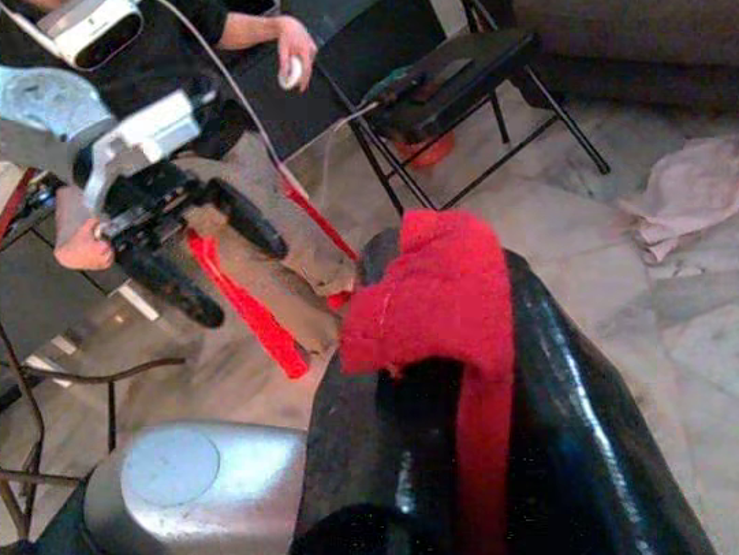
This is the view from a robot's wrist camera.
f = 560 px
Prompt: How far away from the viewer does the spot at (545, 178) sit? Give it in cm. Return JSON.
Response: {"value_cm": 136.8}

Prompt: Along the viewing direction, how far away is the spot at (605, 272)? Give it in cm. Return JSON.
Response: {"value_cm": 107.7}

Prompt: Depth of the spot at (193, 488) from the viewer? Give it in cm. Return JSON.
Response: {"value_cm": 31.2}

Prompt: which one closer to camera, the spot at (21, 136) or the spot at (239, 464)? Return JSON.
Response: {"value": "spot at (239, 464)"}

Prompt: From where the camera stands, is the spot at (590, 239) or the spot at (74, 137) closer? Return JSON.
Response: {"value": "spot at (74, 137)"}

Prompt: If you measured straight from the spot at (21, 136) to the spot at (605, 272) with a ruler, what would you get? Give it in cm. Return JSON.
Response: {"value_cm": 99.7}

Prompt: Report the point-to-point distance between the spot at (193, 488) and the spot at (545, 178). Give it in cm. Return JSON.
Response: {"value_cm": 124.3}

